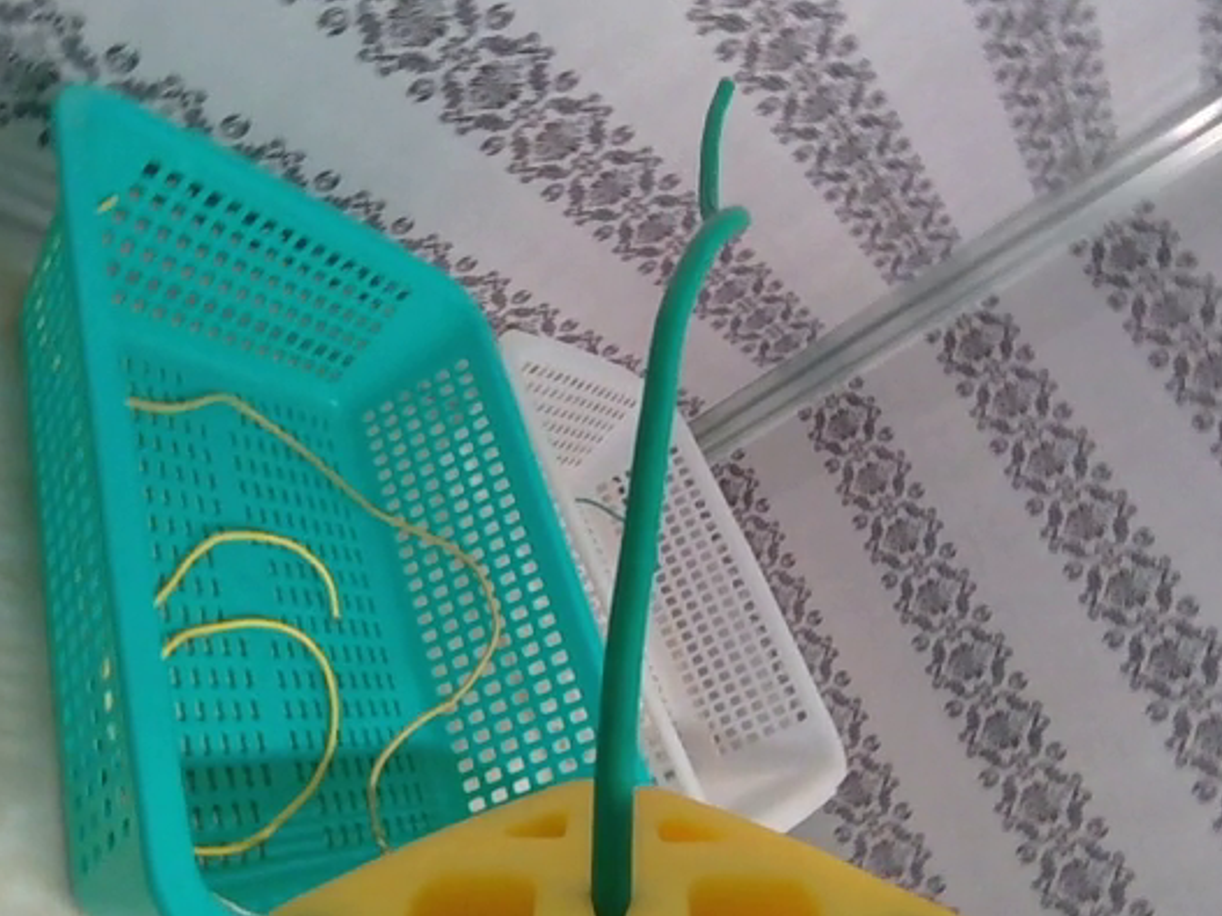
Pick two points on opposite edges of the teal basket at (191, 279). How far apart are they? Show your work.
Actual size ≈ 24.3 cm
Edge pixels: (42, 531), (543, 487)
Apparent size = √((543 - 42)² + (531 - 487)²) = 503 px
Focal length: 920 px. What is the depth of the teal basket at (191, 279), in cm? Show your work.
Depth = focal length × actual size / apparent size = 920 × 24.3 / 503 = 44.4 cm
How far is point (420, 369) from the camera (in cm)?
55.9
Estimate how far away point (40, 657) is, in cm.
34.6
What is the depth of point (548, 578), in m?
0.491
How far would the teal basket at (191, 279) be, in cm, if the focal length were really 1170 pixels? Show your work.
Depth = focal length × actual size / apparent size = 1170 × 24.3 / 503 = 56.5 cm
